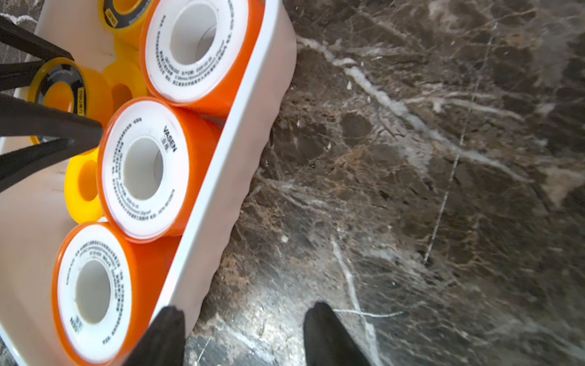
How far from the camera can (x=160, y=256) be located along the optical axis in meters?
0.16

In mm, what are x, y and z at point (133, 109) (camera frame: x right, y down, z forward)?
(-88, -38, 154)

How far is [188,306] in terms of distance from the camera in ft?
0.52

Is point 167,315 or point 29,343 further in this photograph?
point 29,343

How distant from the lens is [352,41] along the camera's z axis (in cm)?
17.2

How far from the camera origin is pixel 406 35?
16.4cm

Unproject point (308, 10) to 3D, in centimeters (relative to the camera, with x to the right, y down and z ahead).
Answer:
(0.9, -9.8, 17.9)

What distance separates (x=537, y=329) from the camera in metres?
0.15

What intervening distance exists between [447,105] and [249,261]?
13.2cm

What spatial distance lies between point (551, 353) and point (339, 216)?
94 mm

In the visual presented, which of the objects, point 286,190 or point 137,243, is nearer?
point 137,243

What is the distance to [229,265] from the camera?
0.20 m

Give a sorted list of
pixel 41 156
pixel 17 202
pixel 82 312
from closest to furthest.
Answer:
1. pixel 41 156
2. pixel 82 312
3. pixel 17 202

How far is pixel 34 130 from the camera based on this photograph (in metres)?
0.12

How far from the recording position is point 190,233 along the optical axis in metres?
0.12

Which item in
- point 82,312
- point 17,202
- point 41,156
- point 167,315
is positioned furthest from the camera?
point 17,202

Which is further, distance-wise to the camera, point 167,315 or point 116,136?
point 116,136

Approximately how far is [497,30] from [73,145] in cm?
22.0

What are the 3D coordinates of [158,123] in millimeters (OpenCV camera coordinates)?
(-70, -29, 148)

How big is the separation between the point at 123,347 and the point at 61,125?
109 millimetres

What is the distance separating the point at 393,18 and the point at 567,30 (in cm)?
6.9

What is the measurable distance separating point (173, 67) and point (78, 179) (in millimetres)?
123

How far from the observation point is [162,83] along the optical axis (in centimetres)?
14.9
